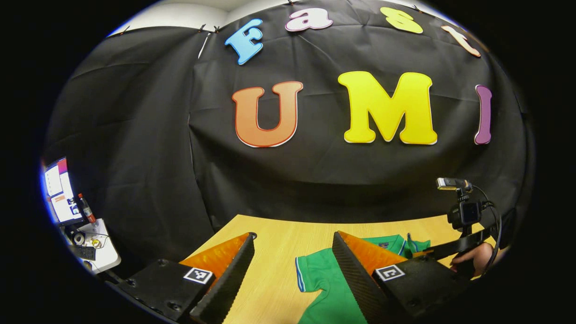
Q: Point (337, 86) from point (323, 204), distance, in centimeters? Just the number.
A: 47.3
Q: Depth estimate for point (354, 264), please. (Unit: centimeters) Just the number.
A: 7.0
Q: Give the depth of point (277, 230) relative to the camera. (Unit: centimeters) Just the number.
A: 44.5
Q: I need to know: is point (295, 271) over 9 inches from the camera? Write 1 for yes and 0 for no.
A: 1
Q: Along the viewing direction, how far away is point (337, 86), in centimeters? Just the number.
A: 42.6
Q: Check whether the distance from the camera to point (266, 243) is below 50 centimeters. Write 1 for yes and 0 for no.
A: 1
